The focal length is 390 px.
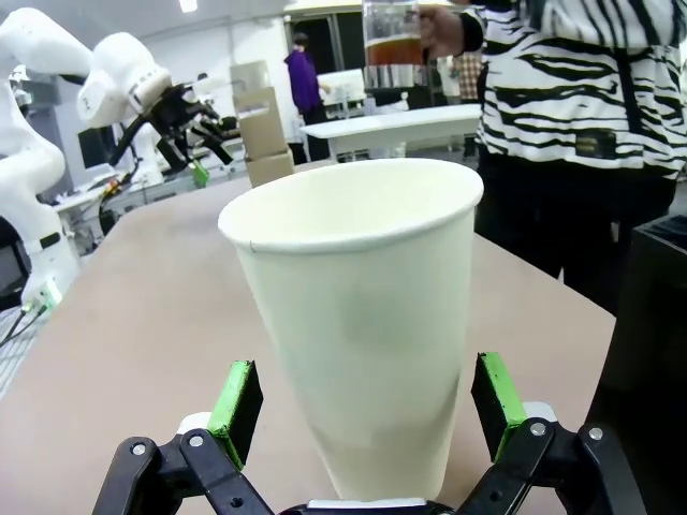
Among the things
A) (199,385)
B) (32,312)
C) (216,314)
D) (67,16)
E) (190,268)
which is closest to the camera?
(199,385)

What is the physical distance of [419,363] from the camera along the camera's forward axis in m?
0.112

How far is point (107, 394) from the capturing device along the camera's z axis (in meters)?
0.296

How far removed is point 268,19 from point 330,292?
22.567 feet

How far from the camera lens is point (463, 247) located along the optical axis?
10.4cm

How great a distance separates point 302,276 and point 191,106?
611 millimetres

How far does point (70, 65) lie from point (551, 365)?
0.952 metres

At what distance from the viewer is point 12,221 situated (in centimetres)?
64.1

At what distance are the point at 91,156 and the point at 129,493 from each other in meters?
3.481

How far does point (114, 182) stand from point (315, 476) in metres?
2.526

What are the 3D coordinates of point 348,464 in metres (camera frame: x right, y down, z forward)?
(0.002, 0.077, 0.140)

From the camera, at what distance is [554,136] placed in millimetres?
388

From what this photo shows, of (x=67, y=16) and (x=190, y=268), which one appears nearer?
(x=190, y=268)

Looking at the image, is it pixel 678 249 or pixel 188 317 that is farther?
pixel 188 317

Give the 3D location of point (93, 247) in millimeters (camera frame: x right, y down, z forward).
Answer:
(-1589, -134, 2136)

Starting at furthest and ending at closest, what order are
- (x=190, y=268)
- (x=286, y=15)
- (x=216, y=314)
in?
(x=286, y=15)
(x=190, y=268)
(x=216, y=314)

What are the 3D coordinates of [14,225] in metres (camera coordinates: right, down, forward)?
(-0.748, -0.097, 0.656)

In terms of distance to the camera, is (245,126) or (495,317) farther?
(245,126)

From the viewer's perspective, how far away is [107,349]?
1.193ft

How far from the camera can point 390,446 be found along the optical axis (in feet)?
0.423

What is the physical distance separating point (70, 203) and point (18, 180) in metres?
1.676

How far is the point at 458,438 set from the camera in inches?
8.49

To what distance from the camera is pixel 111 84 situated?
1.773ft
